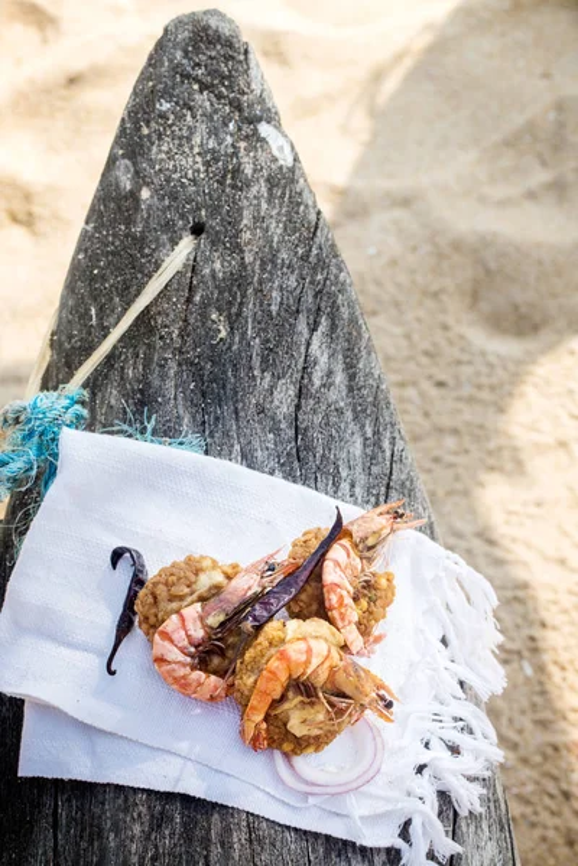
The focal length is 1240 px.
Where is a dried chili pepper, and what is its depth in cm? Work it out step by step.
Location: (279, 591)
Edges: (217, 637), (341, 528)
Size in the image = sqrt((341 - 217)^2 + (637 - 528)^2) = 165 px
True size: about 8.9 cm
Depth = focal length * true size / size in the image = 1240 * 8.9 / 165 = 66.9 cm
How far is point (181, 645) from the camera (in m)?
0.659
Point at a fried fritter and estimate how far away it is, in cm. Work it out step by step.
Location: (298, 700)
Edges: (270, 622), (311, 751)
Size in the image = sqrt((311 - 270)^2 + (751 - 622)^2) = 135 px
True size: about 7.1 cm
Depth = focal length * true size / size in the image = 1240 * 7.1 / 135 = 65.2 cm
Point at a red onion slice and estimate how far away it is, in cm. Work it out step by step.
Location: (335, 762)
Edges: (283, 781), (382, 745)
Size in the image = sqrt((382 - 283)^2 + (781 - 745)^2) = 105 px
True size: about 5.7 cm
Depth = focal length * true size / size in the image = 1240 * 5.7 / 105 = 67.3 cm
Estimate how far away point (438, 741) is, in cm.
70.4
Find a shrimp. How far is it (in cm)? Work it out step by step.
Location: (317, 679)
Edges: (252, 693), (377, 677)
Size in the image = sqrt((377 - 252)^2 + (693 - 677)^2) = 126 px
True size: about 6.6 cm
Depth = focal length * true size / size in the image = 1240 * 6.6 / 126 = 65.0 cm
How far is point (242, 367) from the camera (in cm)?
79.3
